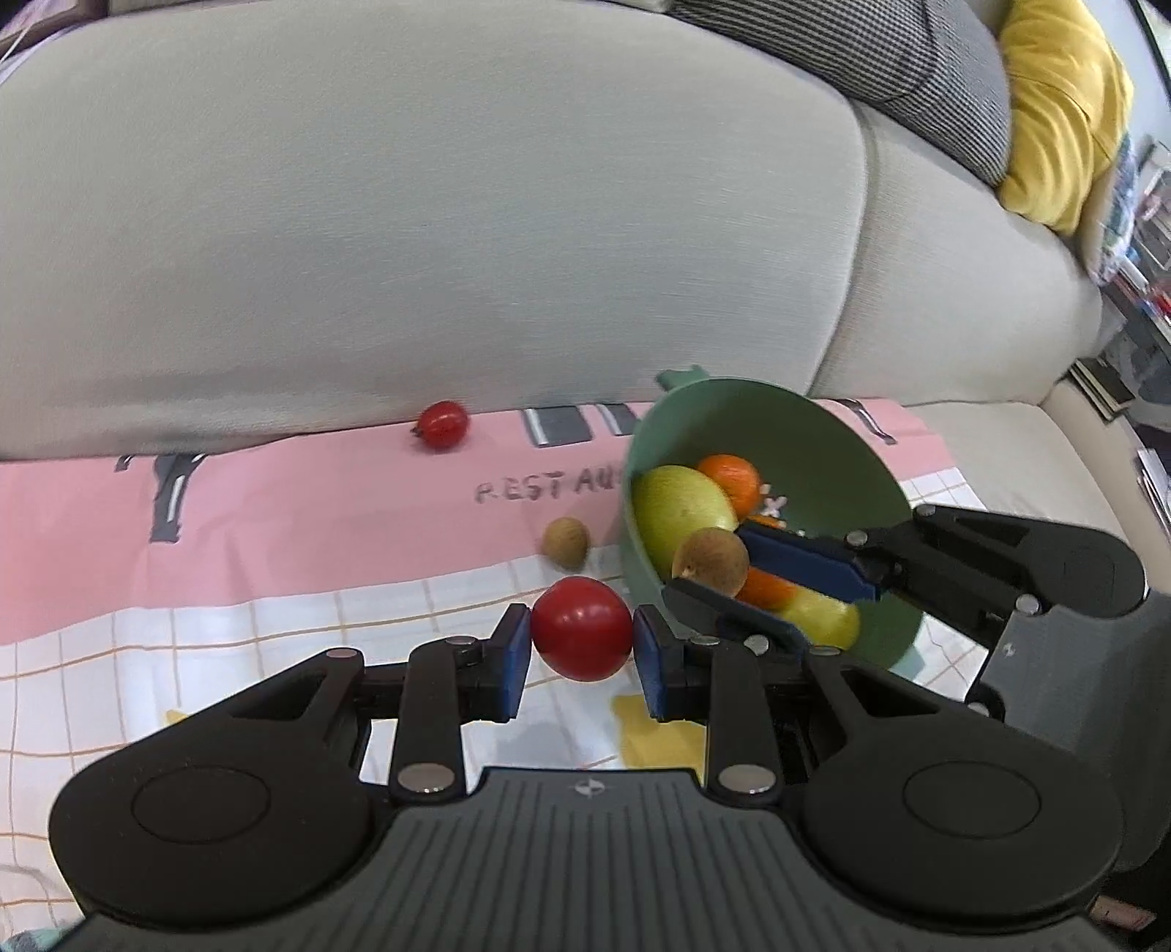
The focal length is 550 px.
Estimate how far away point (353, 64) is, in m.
0.195
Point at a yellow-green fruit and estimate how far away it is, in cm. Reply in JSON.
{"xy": [677, 500], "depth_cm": 27.2}
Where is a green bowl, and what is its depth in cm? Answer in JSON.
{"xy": [806, 454], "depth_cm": 33.3}
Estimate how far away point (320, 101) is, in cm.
19.9
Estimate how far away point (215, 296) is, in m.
0.229
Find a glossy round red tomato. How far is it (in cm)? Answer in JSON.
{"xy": [583, 633], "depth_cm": 13.1}
